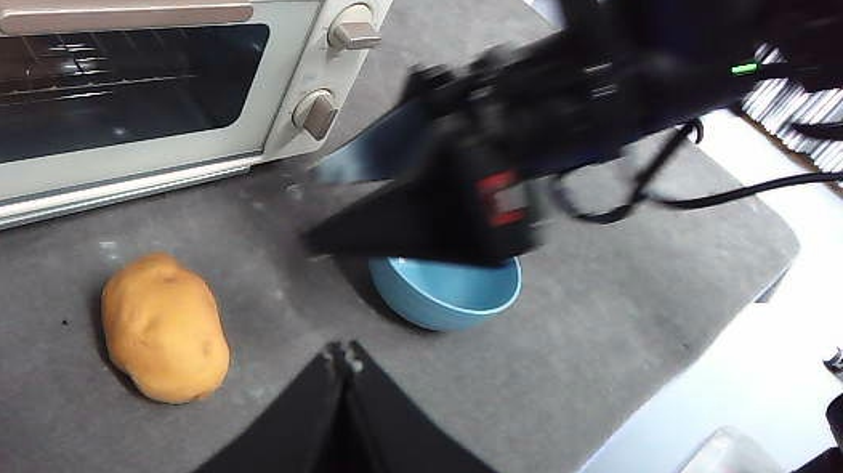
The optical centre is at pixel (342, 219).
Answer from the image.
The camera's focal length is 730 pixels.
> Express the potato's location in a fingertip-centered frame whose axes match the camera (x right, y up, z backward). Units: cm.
(-10.2, -2.6, -28.2)
